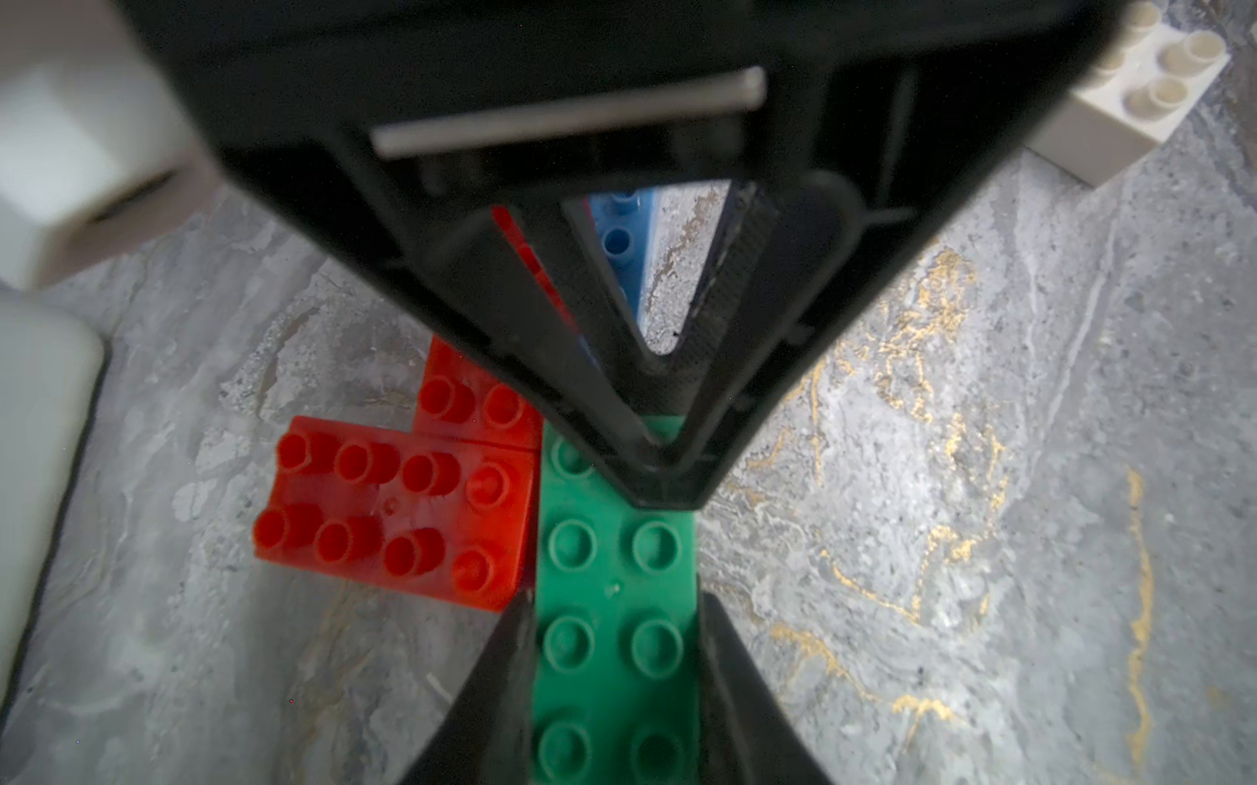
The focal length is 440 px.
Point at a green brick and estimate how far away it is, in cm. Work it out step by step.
Location: (617, 587)
Edge pixels: (536, 604), (696, 604)
Size in the image = 696 - 536 = 160 px
Physical size ≈ 3.1 cm
Distance = focal length × physical size / size in the image = 440 × 3.1 / 160 = 8.5 cm
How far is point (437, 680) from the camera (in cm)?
12.3
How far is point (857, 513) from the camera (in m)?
0.120
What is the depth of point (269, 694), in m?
0.128
